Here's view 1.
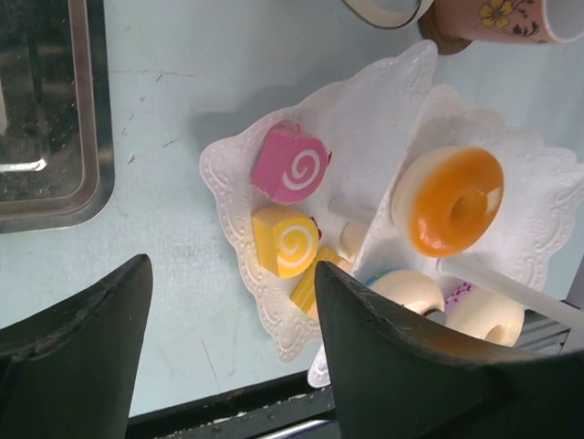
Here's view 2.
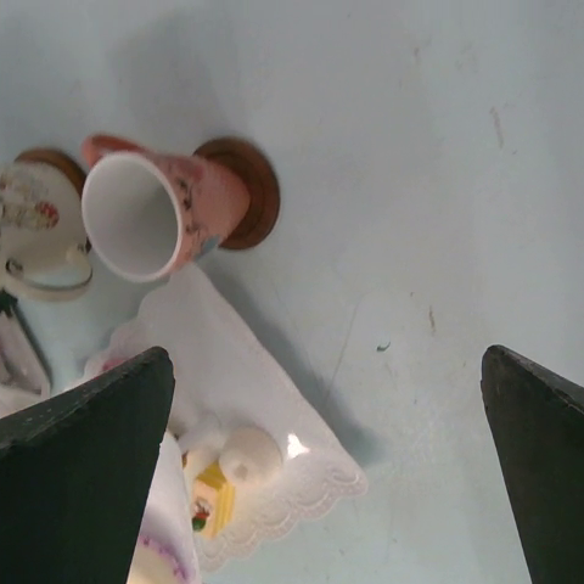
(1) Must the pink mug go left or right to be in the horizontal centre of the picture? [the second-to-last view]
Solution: Left.
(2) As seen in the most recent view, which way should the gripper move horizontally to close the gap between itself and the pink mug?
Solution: Left.
